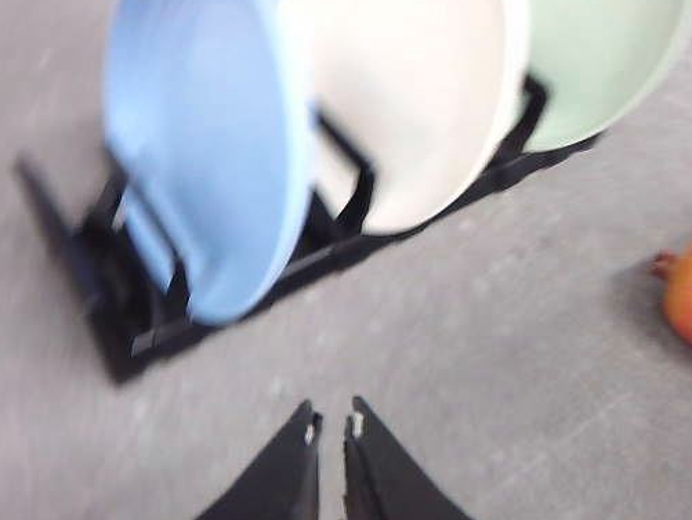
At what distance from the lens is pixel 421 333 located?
39.7 centimetres

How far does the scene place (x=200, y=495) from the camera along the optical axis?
0.328 metres

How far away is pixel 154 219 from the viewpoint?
13.72 inches

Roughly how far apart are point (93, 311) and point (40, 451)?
94 mm

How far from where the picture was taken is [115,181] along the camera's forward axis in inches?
15.41

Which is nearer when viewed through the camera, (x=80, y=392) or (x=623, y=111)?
(x=80, y=392)

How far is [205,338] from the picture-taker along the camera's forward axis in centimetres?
38.3

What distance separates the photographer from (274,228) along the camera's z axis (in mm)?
315

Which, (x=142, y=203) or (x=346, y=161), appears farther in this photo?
(x=346, y=161)

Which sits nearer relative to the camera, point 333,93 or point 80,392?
point 80,392

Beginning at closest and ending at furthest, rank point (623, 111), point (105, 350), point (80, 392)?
point (105, 350) → point (80, 392) → point (623, 111)

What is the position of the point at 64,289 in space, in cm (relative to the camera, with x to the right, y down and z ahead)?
(-18.2, 1.9, 40.3)

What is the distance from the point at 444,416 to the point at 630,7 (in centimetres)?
30.1

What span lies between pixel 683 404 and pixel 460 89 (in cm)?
22.9

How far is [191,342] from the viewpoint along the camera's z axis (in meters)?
0.376

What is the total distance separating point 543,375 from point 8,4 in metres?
0.582

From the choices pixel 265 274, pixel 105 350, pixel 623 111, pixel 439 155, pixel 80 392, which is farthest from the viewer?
pixel 623 111

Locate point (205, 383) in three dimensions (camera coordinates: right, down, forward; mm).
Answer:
(-83, 73, 368)

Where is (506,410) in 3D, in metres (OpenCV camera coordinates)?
(0.093, 0.088, 0.367)

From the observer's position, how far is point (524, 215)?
1.533 feet

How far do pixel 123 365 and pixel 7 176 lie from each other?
0.671 feet

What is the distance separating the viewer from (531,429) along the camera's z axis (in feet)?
1.187

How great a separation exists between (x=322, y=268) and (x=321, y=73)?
0.146m
